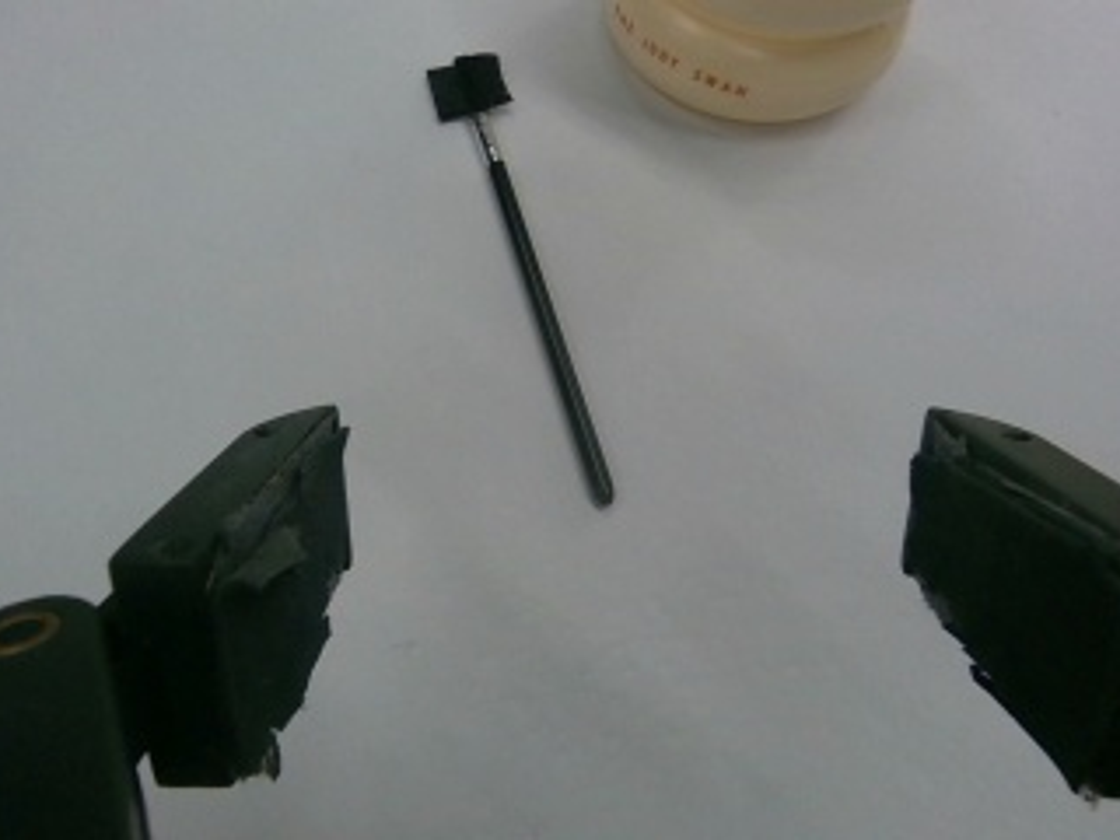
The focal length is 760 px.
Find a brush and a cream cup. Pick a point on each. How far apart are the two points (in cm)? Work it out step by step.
Brush: pixel (544, 306), depth: about 22.0 cm
Cream cup: pixel (761, 54), depth: about 22.6 cm
Gap across the image: about 10.0 cm
Depth gap = 22.6 - 22.0 = 0.6 cm
Total distance = sqrt(gap across the image^2 + depth gap^2) = sqrt(10.0^2 + 0.6^2) = 10.0 cm
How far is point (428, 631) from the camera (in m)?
0.184
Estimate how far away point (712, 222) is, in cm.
24.0
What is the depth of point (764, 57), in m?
0.226
